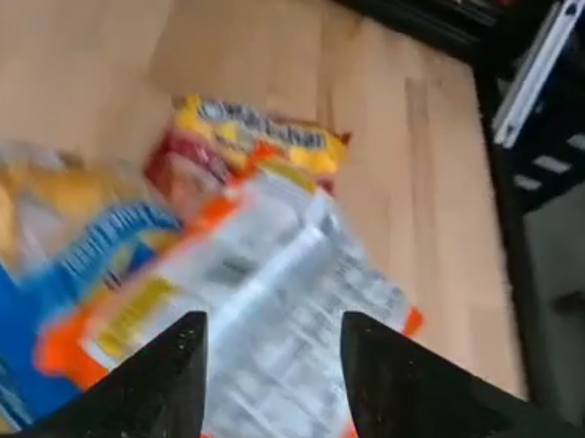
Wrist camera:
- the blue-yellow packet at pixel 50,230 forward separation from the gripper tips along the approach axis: 10.7 cm
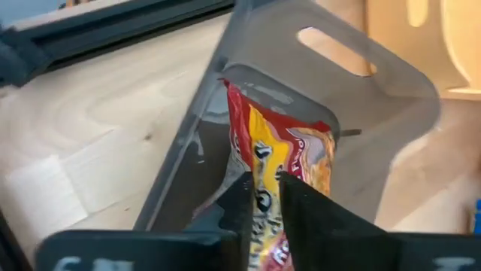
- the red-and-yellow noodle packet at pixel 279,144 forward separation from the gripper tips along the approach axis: 0.7 cm
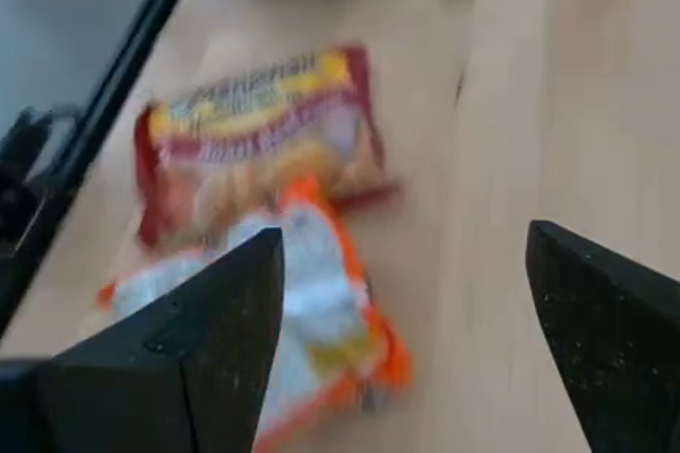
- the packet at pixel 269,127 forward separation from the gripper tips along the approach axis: 18.2 cm
